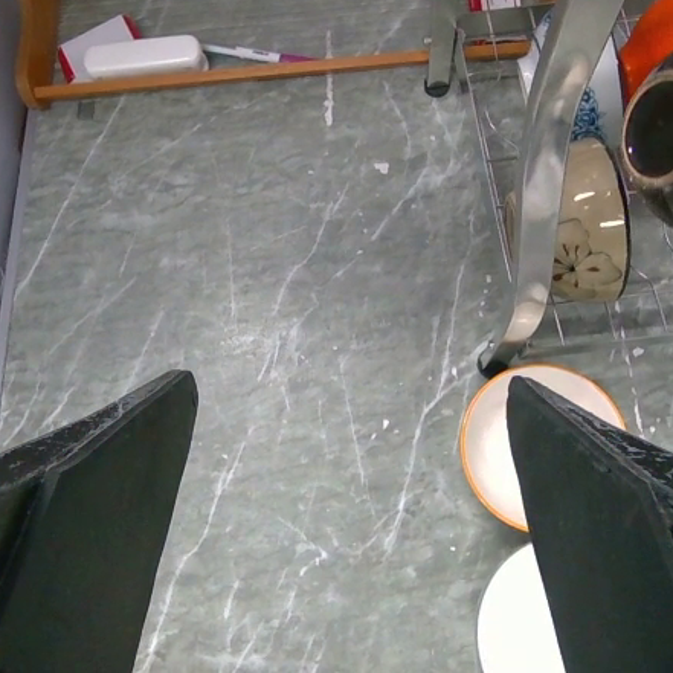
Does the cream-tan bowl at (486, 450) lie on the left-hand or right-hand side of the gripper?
right
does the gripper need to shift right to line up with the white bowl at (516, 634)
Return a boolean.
True
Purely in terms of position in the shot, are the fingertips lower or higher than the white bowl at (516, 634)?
Higher
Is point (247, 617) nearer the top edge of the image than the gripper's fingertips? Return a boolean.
False
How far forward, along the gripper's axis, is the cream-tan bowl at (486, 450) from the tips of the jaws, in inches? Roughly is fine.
5
